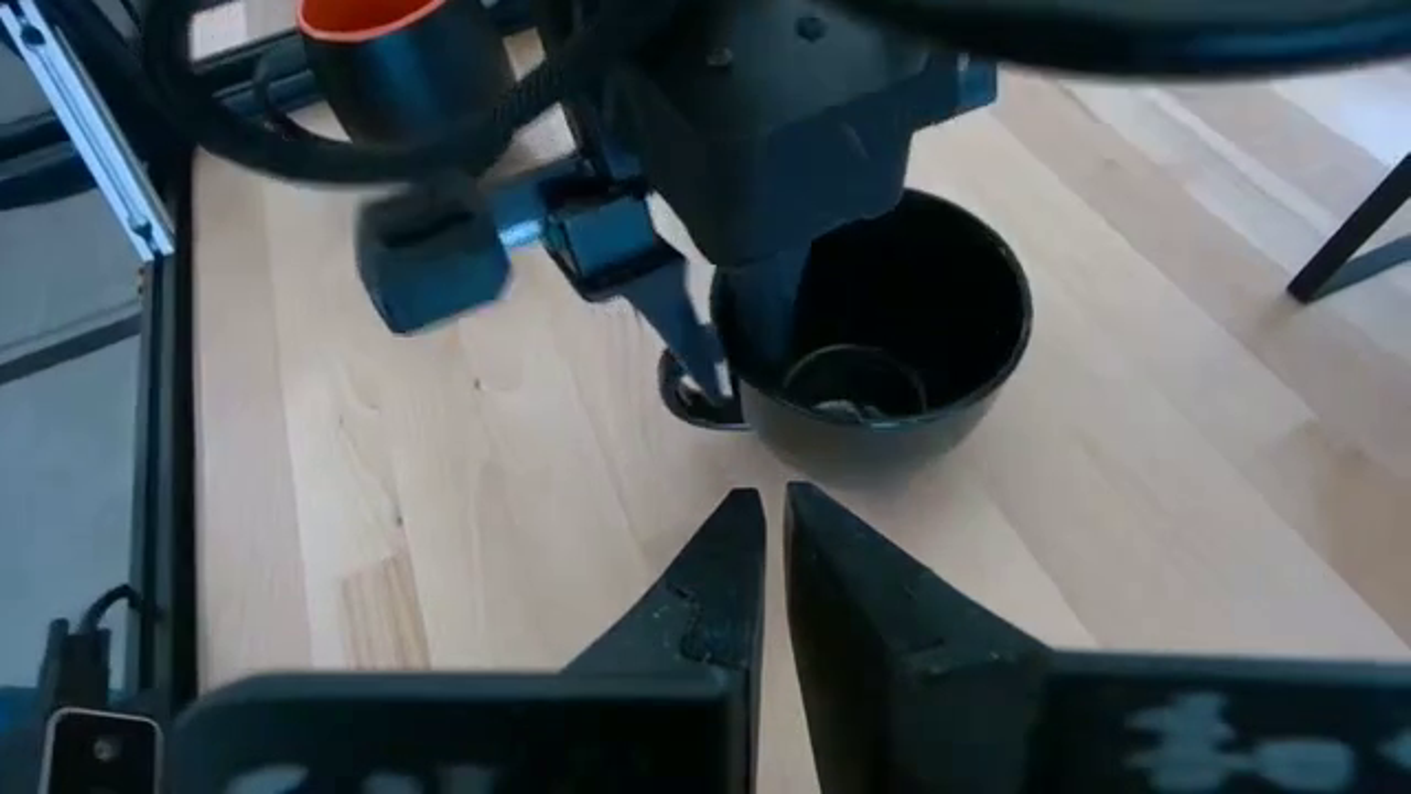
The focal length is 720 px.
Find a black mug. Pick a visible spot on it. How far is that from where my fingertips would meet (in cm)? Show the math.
Where the fingertips would meet: pixel (774, 518), depth ~ 10.9 cm
Black mug: pixel (913, 307), depth ~ 30.0 cm
Ahead = object depth - fingertip depth = 30.0 - 10.9 = 19.1 cm
Right of the fingertips ~ 7.7 cm
Down from the fingertips ~ -5.5 cm
Total distance = sqrt(ahead**2 + right**2 + down**2) = sqrt(19.1**2 + 7.7**2 + (-5.5)**2) = 21.3 cm
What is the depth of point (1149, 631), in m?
0.262
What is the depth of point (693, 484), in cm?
31.7
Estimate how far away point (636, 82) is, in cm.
15.1
